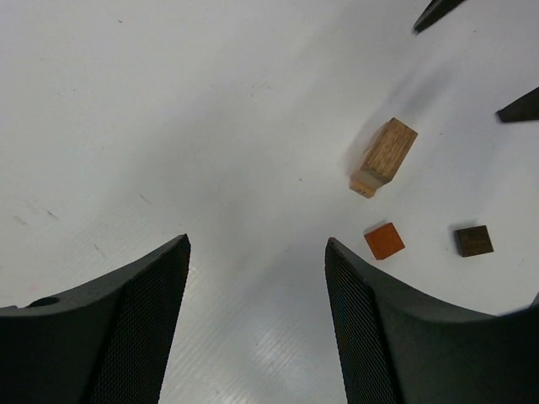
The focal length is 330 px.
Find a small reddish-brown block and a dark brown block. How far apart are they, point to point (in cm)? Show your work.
Small reddish-brown block: at (384, 240), depth ≈ 33.9 cm
Dark brown block: at (472, 240), depth ≈ 34.8 cm
Difference in the image plane ≈ 9.8 cm
Depth difference = 34.8 − 33.9 = 0.9 cm
Total distance = √(difference in the image plane² + depth difference²) = √(9.8² + 0.9²) = 9.8 cm
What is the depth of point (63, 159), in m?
0.33
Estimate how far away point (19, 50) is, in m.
0.35
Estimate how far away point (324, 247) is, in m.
0.34
